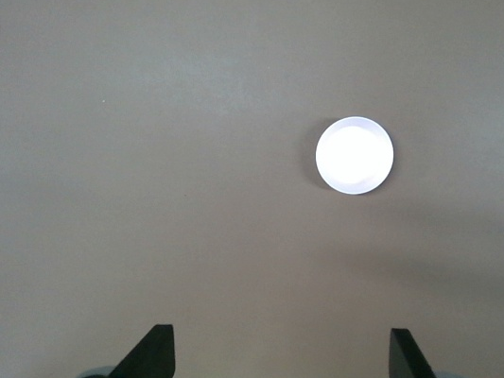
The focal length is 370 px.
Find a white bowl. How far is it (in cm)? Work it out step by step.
Position in the image: (354, 154)
Opposite edges: (354, 116), (354, 194)
Span in pixels = 194 − 116 = 78 px
Actual span ≈ 12.3 cm
Depth = focal length × actual span / span in pixels = 370 × 12.3 / 78 = 58.3 cm
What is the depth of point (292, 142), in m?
0.618
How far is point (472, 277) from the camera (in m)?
0.637
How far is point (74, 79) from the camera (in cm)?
61.8
